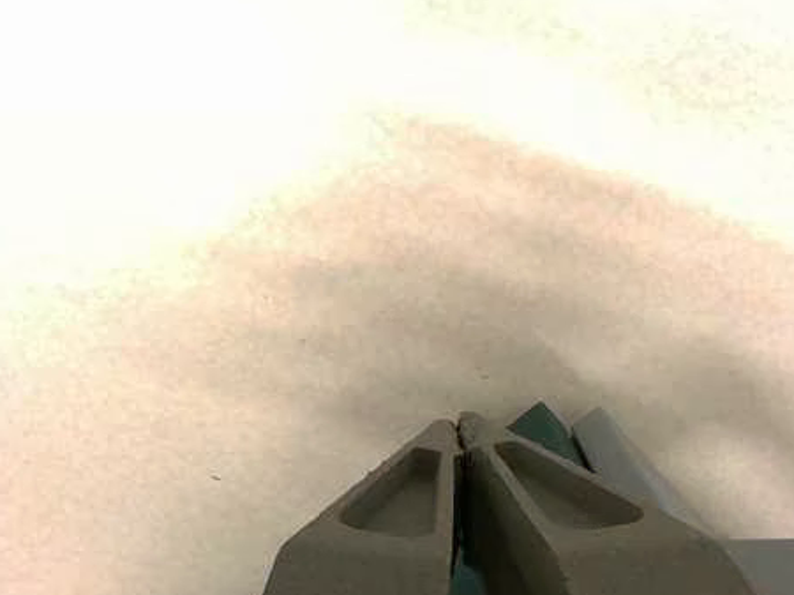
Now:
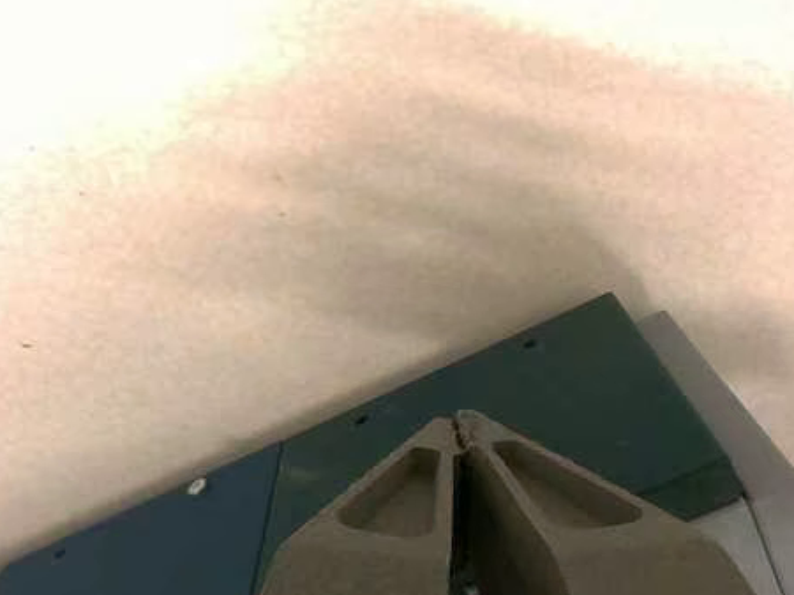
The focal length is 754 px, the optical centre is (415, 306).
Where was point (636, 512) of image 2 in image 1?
on the gripper
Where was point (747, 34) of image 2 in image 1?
out of view
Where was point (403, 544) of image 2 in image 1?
on the gripper
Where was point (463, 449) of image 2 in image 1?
on the gripper
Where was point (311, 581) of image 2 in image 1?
on the gripper
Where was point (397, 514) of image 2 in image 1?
on the gripper
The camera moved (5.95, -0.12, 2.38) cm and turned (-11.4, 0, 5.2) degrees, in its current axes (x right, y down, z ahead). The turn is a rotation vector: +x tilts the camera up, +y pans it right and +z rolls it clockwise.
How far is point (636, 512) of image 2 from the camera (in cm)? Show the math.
In image 1: it moves with the camera, so can't triangulate
Estimated depth ≈ 9.2 cm
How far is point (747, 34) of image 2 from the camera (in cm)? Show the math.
In image 1: out of view, so can't triangulate
Estimated depth ≈ 17.2 cm
